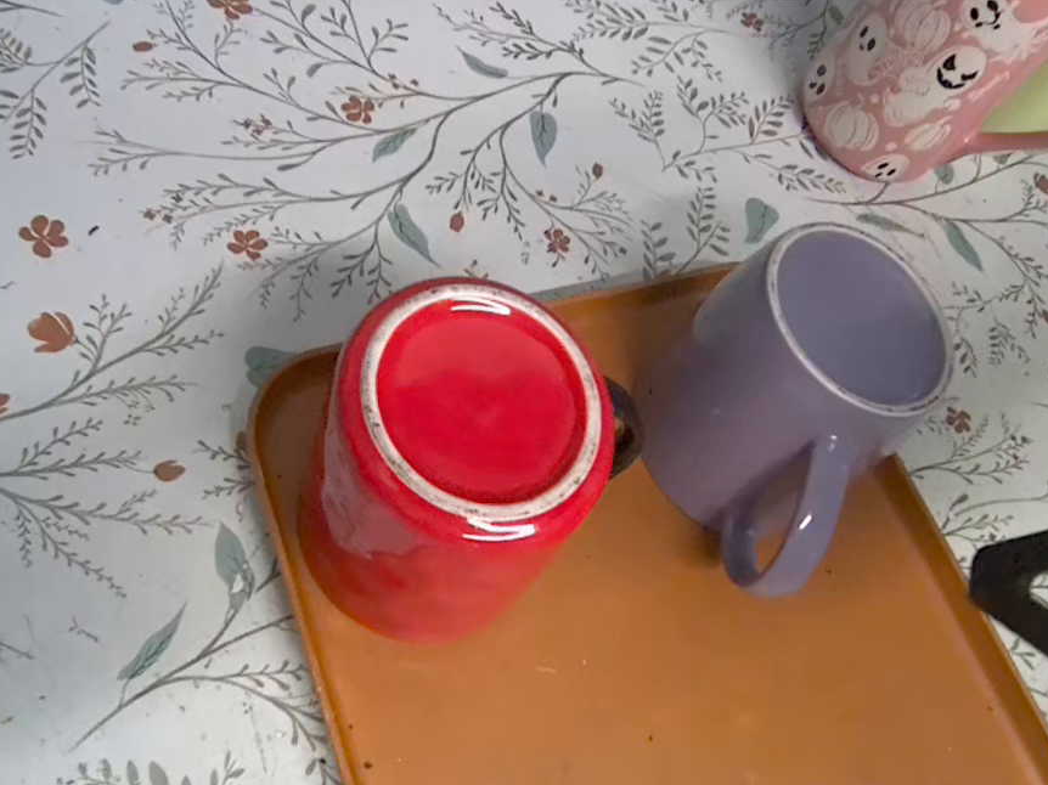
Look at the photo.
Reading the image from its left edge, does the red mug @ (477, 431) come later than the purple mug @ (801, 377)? no
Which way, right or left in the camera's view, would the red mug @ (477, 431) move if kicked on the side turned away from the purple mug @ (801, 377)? right
